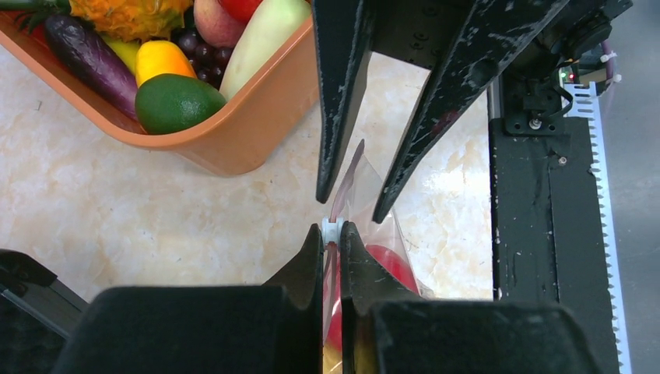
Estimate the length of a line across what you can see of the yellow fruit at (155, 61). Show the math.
Real size ≈ 4.7 cm
Opposite edges: (136, 65), (186, 57)
Apparent size = √((186 − 136)² + (65 − 57)²) = 51 px
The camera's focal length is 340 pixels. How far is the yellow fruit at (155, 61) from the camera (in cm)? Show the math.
Distance = focal length × real size / apparent size = 340 × 4.7 / 51 = 31.3 cm
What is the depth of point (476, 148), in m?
0.411
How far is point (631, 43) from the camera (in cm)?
42.9
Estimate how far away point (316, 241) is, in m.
0.121
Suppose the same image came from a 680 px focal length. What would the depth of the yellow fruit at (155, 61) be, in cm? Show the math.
Distance = focal length × real size / apparent size = 680 × 4.7 / 51 = 62.7 cm
